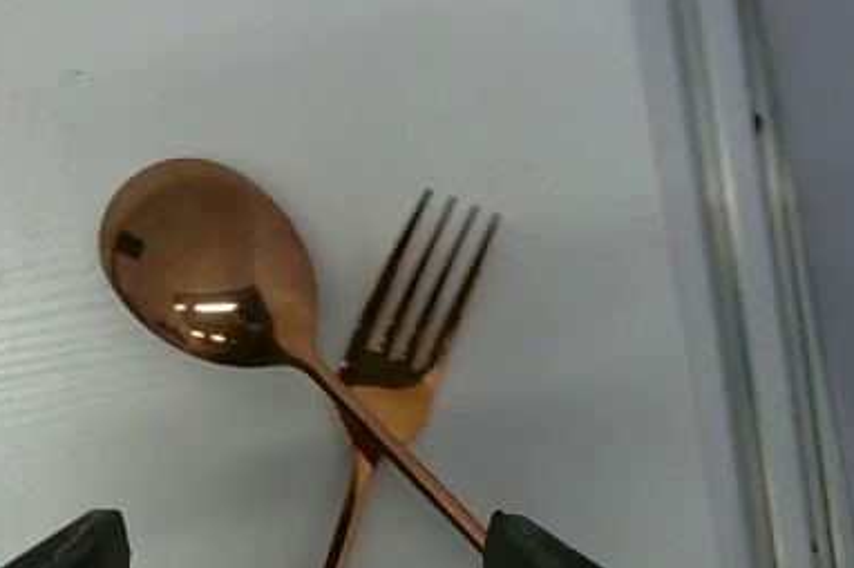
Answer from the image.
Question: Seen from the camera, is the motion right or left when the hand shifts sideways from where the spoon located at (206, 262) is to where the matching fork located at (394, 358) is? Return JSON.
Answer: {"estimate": "right"}

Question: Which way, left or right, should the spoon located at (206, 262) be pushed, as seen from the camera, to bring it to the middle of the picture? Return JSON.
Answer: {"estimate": "right"}

